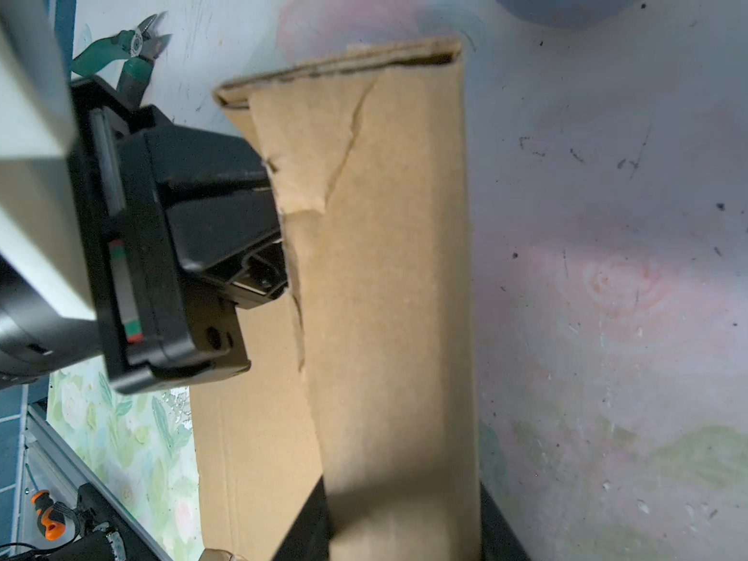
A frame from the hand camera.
1. Quick one: fingertip distance to the cardboard seen at (353, 123) (m)? Leave out the unit.
0.089
